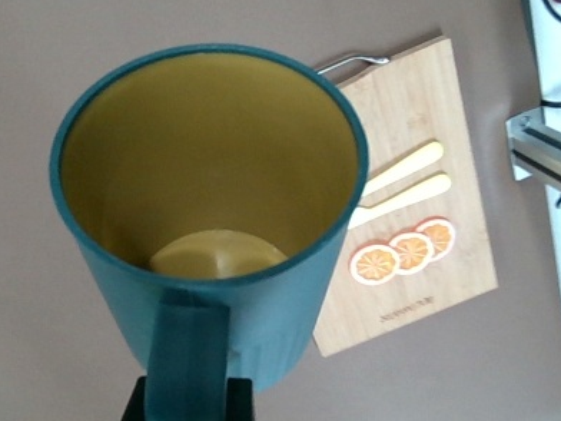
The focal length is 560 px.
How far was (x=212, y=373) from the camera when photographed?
12.3cm

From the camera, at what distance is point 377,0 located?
1.833 ft

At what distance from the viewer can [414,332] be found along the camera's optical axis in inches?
29.70

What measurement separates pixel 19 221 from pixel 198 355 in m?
0.516

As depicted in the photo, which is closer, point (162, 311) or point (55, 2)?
point (162, 311)

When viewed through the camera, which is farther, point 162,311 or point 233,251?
point 233,251

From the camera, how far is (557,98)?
659 mm

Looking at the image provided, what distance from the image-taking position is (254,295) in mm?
130

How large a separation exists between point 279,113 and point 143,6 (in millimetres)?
393

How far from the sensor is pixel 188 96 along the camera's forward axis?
0.177 metres

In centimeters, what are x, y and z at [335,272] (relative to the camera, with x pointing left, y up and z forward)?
(-6.4, -7.4, 66.5)

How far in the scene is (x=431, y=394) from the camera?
31.99 inches

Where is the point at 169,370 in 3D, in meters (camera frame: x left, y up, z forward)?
(0.025, -0.036, 0.122)

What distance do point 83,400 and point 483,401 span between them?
57.4 centimetres

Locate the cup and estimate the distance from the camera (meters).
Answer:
[208,199], 0.216 meters

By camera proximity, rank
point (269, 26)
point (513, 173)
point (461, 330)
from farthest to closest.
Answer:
1. point (461, 330)
2. point (513, 173)
3. point (269, 26)

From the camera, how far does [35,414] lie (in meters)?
0.678

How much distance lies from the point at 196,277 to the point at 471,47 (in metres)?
0.487
